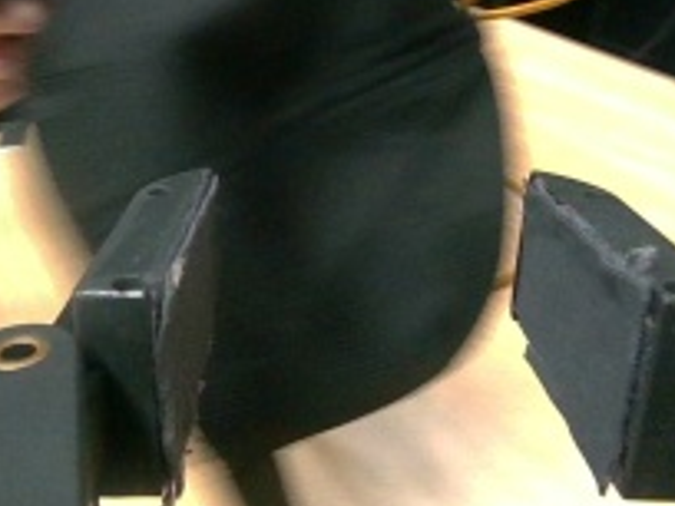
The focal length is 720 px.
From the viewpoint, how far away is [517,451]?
0.36 metres

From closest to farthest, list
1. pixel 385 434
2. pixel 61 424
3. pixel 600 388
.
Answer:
pixel 61 424, pixel 600 388, pixel 385 434

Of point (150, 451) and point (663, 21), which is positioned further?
point (663, 21)

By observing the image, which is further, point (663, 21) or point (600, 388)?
point (663, 21)

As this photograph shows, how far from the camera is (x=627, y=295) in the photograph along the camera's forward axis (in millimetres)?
79

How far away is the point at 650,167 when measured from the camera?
54.7 centimetres

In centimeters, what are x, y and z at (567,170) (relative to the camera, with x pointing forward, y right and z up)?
(54.8, 17.2, 6.3)

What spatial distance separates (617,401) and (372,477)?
0.926 feet

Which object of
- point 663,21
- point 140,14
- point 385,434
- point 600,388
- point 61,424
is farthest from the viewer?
point 663,21

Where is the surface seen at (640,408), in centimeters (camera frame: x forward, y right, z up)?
(8.0, 3.2, -1.6)

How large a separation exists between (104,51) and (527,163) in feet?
1.49

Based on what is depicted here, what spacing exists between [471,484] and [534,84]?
425mm

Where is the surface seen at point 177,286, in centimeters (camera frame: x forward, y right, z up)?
(7.7, -1.7, -0.4)

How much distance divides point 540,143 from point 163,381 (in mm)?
542

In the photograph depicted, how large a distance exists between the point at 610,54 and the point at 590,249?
6.324 ft

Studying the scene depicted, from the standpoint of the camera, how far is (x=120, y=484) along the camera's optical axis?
7.9 centimetres

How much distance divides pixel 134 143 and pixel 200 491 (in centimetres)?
24.5

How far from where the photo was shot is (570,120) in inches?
23.76

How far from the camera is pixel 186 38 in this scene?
14.4cm

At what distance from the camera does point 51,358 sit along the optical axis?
0.07m

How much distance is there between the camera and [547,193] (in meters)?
0.10

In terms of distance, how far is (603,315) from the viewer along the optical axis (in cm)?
8.5

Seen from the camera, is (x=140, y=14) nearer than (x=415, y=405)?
Yes
